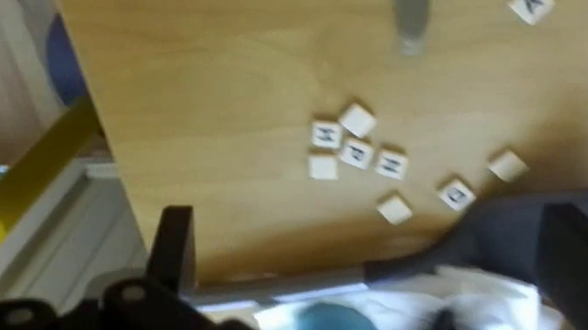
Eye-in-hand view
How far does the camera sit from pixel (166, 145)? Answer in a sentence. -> Relative to the camera, pixel (166, 145) sits at a depth of 0.486m.
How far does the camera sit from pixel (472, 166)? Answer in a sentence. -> Relative to the camera, pixel (472, 166) sits at a depth of 0.459m.
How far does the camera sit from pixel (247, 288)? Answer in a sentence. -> Relative to the camera, pixel (247, 288) sits at a depth of 0.527m.
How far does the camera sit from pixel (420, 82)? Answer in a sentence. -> Relative to the camera, pixel (420, 82) sits at a depth of 0.429m.
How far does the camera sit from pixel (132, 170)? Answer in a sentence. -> Relative to the camera, pixel (132, 170) sits at a depth of 0.503m.
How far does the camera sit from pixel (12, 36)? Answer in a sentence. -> Relative to the camera, pixel (12, 36) sits at a depth of 1.403m.
